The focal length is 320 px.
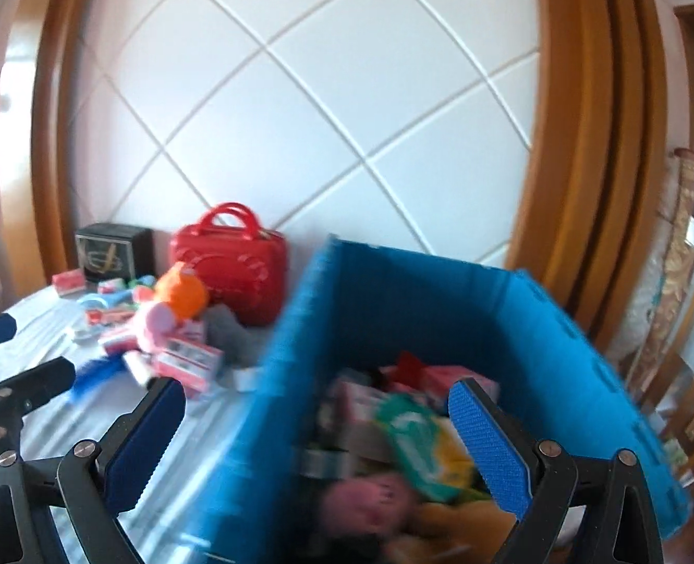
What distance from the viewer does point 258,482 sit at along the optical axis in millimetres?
177

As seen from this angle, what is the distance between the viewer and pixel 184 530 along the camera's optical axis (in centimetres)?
30.5

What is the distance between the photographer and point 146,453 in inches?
2.82

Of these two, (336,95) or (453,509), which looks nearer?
(453,509)

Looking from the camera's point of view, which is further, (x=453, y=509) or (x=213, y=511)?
(x=453, y=509)

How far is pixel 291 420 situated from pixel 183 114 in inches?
34.63

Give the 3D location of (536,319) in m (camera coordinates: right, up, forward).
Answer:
(0.329, -0.063, 0.483)

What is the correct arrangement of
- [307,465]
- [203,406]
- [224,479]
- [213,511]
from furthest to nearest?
[203,406]
[307,465]
[224,479]
[213,511]

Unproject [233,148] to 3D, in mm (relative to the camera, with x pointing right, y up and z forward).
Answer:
(-305, 371, 794)

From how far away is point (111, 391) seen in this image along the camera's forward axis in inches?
19.48

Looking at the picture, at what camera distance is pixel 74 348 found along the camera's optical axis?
22.08 inches

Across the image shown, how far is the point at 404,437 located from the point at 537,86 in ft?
3.044

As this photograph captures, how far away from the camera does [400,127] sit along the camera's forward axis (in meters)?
0.756

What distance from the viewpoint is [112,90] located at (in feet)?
2.294

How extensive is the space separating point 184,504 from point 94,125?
3.737ft

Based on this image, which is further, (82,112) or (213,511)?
(82,112)

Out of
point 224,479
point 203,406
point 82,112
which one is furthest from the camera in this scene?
point 82,112

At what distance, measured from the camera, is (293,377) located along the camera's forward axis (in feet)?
0.887

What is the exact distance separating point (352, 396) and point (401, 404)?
0.077m

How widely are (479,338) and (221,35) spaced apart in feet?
3.359

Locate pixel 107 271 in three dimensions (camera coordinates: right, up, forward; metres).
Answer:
(-0.757, 0.037, 0.815)

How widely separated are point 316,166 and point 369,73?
291 millimetres

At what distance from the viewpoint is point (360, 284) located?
62.3 centimetres
